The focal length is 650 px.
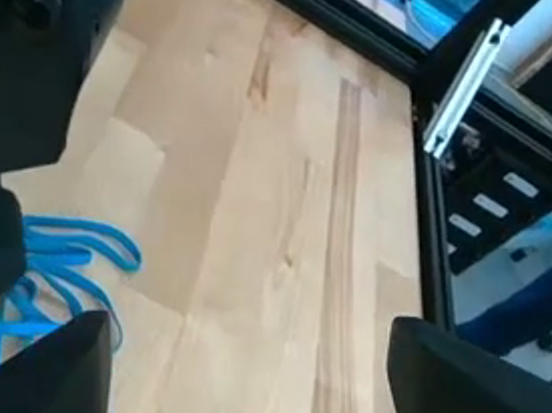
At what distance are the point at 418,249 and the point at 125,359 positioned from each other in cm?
29.1

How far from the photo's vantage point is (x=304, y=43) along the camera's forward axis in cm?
62.3

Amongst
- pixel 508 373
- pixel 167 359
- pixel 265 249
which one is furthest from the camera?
pixel 265 249

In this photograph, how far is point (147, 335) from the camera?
333mm

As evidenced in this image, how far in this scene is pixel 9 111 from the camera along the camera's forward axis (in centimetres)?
15.9

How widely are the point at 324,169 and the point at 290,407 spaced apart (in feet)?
0.698

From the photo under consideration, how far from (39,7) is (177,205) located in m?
0.266

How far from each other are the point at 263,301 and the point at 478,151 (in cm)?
40.9

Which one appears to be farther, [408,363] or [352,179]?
[352,179]

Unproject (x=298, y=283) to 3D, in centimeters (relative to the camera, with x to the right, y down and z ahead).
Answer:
(1.3, 5.0, 42.4)

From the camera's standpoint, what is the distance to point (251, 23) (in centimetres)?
59.0

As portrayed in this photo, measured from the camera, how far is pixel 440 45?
668 millimetres

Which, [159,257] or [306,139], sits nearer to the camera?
[159,257]

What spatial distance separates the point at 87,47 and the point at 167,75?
1.077 feet

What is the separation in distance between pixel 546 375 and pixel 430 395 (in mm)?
1914

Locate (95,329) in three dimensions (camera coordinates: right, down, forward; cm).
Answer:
(-2.7, 1.8, 9.4)

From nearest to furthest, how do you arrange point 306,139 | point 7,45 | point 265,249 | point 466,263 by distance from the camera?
1. point 7,45
2. point 265,249
3. point 306,139
4. point 466,263

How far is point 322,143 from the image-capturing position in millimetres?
538

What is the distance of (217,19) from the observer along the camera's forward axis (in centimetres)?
56.3

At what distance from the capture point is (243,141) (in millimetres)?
481

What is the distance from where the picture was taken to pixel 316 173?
509 mm

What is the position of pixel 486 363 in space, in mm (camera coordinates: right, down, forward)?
(27, 21, 90)
